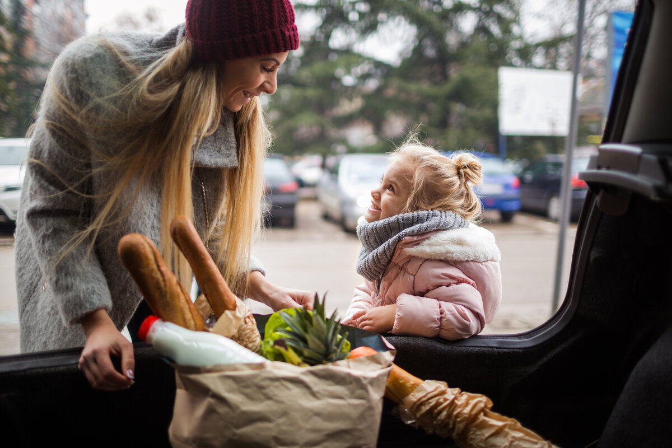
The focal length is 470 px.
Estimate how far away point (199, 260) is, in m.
0.889
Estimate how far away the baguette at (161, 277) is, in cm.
81.6
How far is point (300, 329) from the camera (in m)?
0.871
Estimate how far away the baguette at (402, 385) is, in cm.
101.0
